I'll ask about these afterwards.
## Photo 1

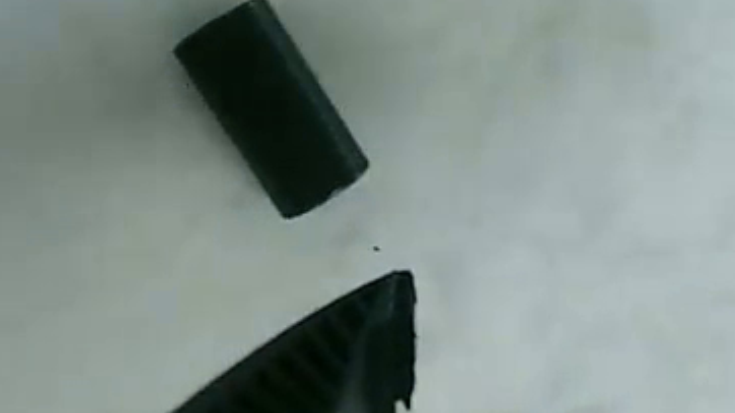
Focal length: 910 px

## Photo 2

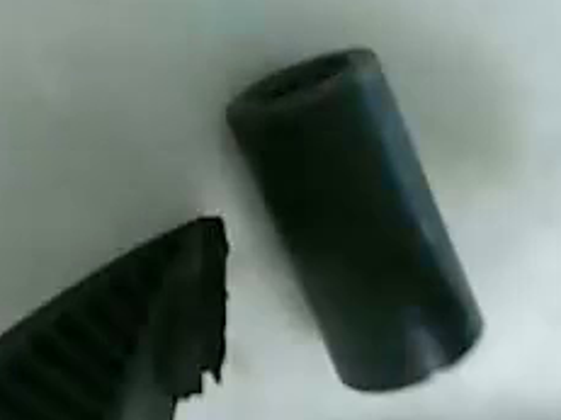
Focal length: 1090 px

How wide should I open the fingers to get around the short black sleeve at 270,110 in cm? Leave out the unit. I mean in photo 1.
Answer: 1.7
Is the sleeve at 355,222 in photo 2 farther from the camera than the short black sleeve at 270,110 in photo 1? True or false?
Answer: false
